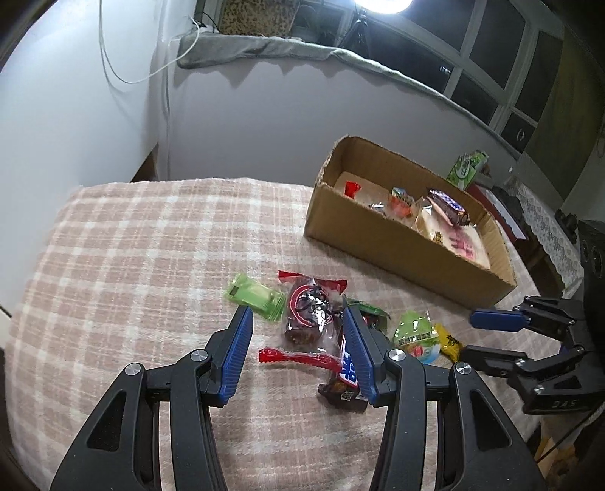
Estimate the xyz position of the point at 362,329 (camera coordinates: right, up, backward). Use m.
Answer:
(0.028, -0.034, -0.095)

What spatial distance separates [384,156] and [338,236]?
17.2 centimetres

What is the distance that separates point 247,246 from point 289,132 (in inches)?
21.45

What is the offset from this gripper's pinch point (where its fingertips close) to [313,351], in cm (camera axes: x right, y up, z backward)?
(1.0, -3.2, -1.4)

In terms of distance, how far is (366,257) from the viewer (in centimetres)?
22.7

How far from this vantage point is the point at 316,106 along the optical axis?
577mm

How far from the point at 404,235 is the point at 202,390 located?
185mm

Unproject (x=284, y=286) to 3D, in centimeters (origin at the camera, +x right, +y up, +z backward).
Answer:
(-1.2, -3.0, -19.7)

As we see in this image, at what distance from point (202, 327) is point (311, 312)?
0.08 metres

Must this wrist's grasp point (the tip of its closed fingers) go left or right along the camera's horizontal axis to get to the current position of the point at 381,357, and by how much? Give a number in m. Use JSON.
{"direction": "right", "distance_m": 0.031}

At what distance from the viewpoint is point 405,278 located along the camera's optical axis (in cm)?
22.8

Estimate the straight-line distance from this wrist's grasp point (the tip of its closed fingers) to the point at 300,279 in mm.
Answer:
51

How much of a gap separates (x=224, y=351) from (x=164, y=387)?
0.03 meters

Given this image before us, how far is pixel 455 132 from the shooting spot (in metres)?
0.66

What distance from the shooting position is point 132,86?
311 millimetres

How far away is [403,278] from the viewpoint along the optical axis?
0.23 meters

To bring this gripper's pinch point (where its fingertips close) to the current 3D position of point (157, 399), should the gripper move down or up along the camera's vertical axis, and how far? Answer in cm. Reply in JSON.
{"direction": "down", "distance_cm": 2.0}

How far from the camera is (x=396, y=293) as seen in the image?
21.7cm

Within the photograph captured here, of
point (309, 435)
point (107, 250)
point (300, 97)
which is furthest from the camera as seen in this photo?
point (300, 97)

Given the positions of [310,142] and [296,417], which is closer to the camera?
[296,417]

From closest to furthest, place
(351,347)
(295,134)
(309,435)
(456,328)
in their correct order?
(351,347) < (309,435) < (456,328) < (295,134)

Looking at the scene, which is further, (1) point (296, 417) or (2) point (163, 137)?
(2) point (163, 137)

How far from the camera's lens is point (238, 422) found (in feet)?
0.38

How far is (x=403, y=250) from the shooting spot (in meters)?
0.20

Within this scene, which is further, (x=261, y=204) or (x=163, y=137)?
(x=163, y=137)

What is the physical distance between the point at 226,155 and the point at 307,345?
0.66 meters

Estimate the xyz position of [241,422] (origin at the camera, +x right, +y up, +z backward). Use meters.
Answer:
(-0.037, -0.111, -0.118)
